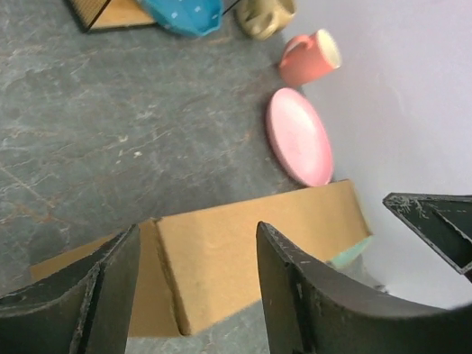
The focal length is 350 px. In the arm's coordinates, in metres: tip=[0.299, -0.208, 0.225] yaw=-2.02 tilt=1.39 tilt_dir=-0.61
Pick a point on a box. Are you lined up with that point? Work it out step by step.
Box: at (197, 268)
Spot straight below the gripper: (147, 251)
Gap right in the picture: about 0.029 m
Gap up in the picture: about -0.005 m
Picture right, in the arm's axes = (cos(yaw), sin(yaw)) = (cos(-2.02), sin(-2.02)) = (-0.434, -0.901)
Picture up, in the arm's axes = (-sin(yaw), cos(yaw)) = (0.901, -0.434)
Move = gap right * picture right + gap up * picture up = 0.029 * (-0.434, -0.901) + (-0.005) * (0.901, -0.434) = (-0.017, -0.024) m
New position = tip + move = (0.299, -0.208) + (-0.017, -0.024) = (0.282, -0.232) m
Distance to move = sqrt((-0.017)^2 + (-0.024)^2) = 0.029 m
Lined up (within 0.02 m)? 0.029 >= 0.02, so no
